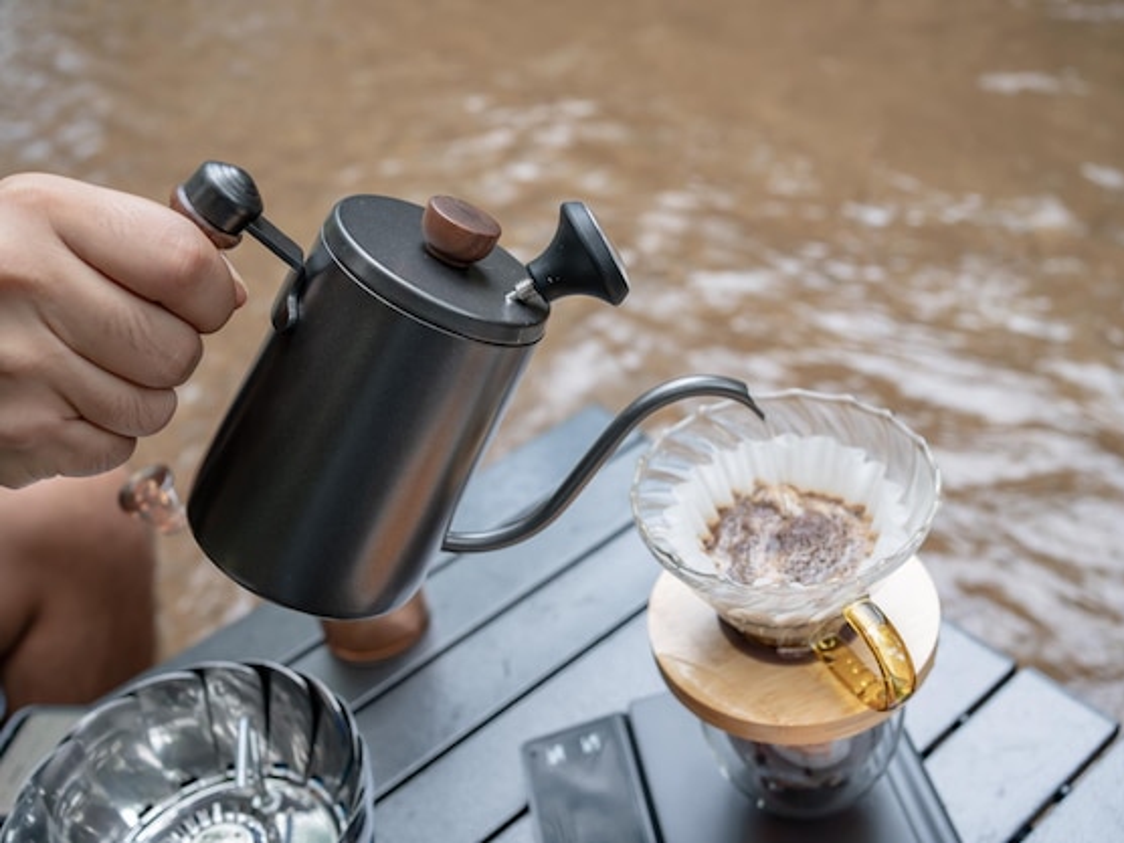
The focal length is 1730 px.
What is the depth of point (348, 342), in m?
0.59
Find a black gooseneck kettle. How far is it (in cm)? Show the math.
Location: (383, 393)
Edges: (237, 579), (569, 203)
Span in pixels = √((569 - 237)² + (579 - 203)²) = 502 px
True span ≈ 17.6 cm
Distance = focal length × true span / span in pixels = 1730 × 17.6 / 502 = 60.7 cm
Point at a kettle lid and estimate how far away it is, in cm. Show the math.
Location: (429, 275)
Edges: (326, 219), (542, 334)
Span in pixels = √((542 - 326)² + (334 - 219)²) = 245 px
True span ≈ 8.4 cm
Distance = focal length × true span / span in pixels = 1730 × 8.4 / 245 = 59.3 cm
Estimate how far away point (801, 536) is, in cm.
67.1
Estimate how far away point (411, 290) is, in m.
0.58
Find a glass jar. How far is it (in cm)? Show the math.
Location: (807, 769)
Edges: (722, 773), (890, 761)
Span in pixels = √((890 - 722)² + (773 - 761)²) = 168 px
True span ≈ 6.7 cm
Distance = focal length × true span / span in pixels = 1730 × 6.7 / 168 = 69.0 cm
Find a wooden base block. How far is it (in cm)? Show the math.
Location: (773, 680)
Edges: (664, 674), (934, 653)
Span in pixels = √((934 - 664)² + (674 - 653)²) = 271 px
True span ≈ 10.3 cm
Distance = focal length × true span / span in pixels = 1730 × 10.3 / 271 = 65.8 cm
